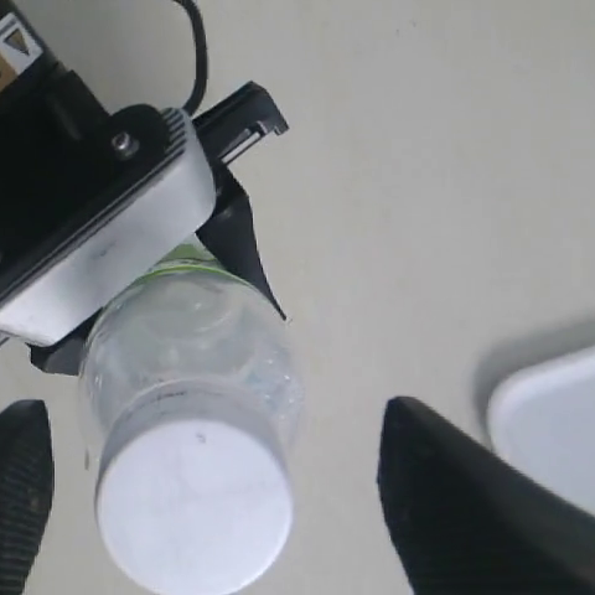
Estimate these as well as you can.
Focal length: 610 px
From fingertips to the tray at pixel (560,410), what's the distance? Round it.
33 centimetres
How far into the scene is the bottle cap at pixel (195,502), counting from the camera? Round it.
12 centimetres
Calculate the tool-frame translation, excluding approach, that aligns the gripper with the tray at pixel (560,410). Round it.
21 centimetres right, 13 centimetres down
